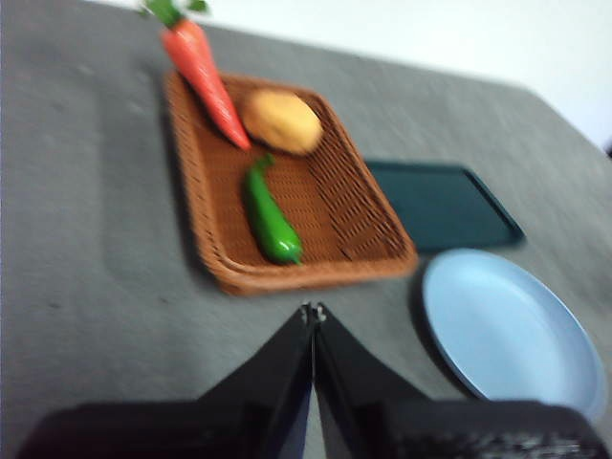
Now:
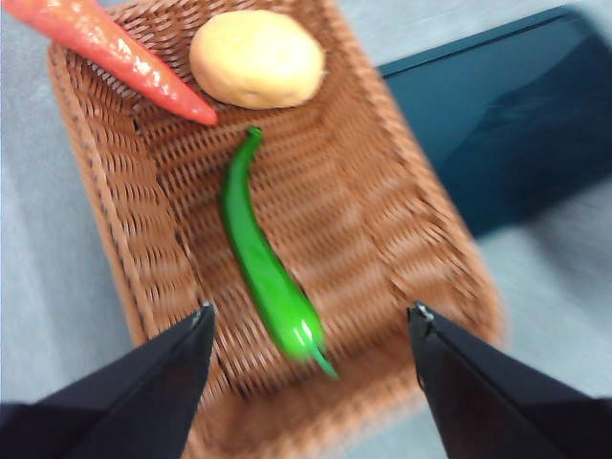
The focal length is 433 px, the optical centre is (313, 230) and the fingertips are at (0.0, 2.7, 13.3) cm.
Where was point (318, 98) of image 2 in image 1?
[314, 157]
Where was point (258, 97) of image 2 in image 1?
[280, 138]
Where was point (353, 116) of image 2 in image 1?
[336, 163]
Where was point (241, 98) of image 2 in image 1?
[270, 135]
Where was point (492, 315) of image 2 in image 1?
[408, 255]
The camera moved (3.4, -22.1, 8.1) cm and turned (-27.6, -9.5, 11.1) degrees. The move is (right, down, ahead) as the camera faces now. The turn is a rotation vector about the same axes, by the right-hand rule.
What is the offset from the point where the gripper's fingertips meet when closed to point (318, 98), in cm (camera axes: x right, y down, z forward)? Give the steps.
Match in image 1: (314, 157)
Lens distortion: small
With the camera's turn undone = (314, 157) rotated by (27.6, 9.5, -11.1) degrees = (355, -107)
Disparity in y = -107 - 98 = -205 px
Pixels from centre = -107 - 230 = -337 px
Depth = (focal length * move down - pixels from centre * move ahead) / disparity = (433 * (-22.1) - (-337) * 8.1) / (-205) = (-9569.3 - (-2729.7)) / (-205) = -6839.6 / (-205) = 33.4 cm
Right of the camera = (x - centre x) * depth / focal length = (318 - 313) * 33.4 / 433 = 0.4 cm
Down from the camera = (y - centre y) * depth / focal length = (98 - 230) * 33.4 / 433 = -10.2 cm
From the fingertips = (right, down, depth) - fingertips = (0.4, -10.2, 33.4) - (0.0, 2.7, 13.3) = (0.4, -12.9, 20.1) cm
Is that point where the fingertips would close? no
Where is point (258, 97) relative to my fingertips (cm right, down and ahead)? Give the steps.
Match in image 1: (280, 138)
Lens distortion: small
With the camera's turn undone = (280, 138) rotated by (27.6, 9.5, -11.1) degrees = (308, -123)
Disparity in y = -123 - 97 = -220 px
Pixels from centre = -123 - 230 = -353 px
Depth = (focal length * move down - pixels from centre * move ahead) / disparity = (433 * (-22.1) - (-353) * 8.1) / (-220) = (-9569.3 - (-2859.3)) / (-220) = -6710 / (-220) = 30.5 cm
Right of the camera = (x - centre x) * depth / focal length = (258 - 313) * 30.5 / 433 = -3.9 cm
Down from the camera = (y - centre y) * depth / focal length = (97 - 230) * 30.5 / 433 = -9.4 cm
From the fingertips = (right, down, depth) - fingertips = (-3.9, -9.4, 30.5) - (0.0, 2.7, 13.3) = (-3.9, -12.1, 17.2) cm
Is that point where the fingertips would close? no
